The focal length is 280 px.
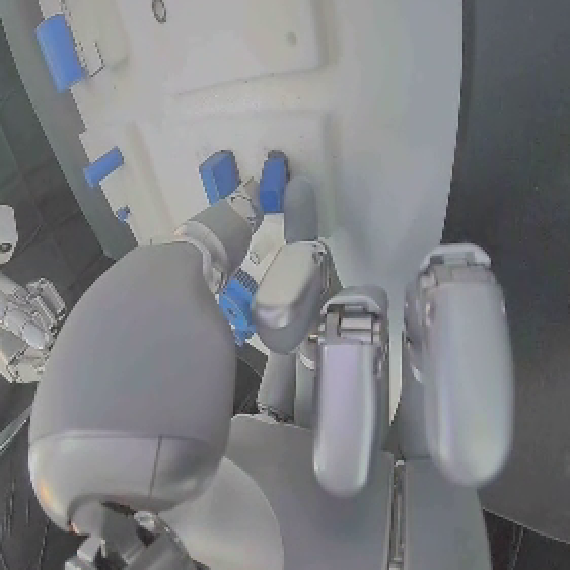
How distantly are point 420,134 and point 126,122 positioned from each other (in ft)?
0.73

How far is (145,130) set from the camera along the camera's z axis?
0.19 metres

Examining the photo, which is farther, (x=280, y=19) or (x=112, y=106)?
(x=112, y=106)

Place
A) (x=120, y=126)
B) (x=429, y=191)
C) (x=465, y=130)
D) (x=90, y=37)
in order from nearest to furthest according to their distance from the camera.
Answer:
(x=465, y=130) → (x=429, y=191) → (x=90, y=37) → (x=120, y=126)

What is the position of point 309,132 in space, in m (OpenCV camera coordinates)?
(0.011, -0.051, 0.110)

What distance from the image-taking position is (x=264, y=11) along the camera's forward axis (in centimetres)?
8.6

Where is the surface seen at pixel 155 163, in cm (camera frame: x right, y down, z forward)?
(-11.2, -8.5, 21.4)

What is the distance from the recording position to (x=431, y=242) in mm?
113

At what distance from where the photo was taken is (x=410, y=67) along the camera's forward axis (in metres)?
0.08

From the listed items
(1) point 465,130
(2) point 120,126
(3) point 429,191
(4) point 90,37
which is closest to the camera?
(1) point 465,130

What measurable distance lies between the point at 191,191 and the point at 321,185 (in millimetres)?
126

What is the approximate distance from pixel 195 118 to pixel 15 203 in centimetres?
107.7

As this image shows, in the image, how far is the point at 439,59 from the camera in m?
0.07

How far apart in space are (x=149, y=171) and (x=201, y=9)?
0.499 feet

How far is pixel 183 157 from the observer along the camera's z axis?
0.602 feet

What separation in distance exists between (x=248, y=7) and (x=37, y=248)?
121.7 cm

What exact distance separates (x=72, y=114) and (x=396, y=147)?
1.386 feet

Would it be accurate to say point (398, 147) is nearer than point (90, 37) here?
Yes

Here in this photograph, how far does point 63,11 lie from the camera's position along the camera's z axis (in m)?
0.14

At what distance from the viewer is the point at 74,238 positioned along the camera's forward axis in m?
0.97

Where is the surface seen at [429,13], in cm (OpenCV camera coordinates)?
(4.8, -6.6, 6.5)

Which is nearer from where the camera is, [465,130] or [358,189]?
[465,130]

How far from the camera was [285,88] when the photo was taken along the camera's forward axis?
11.0 centimetres
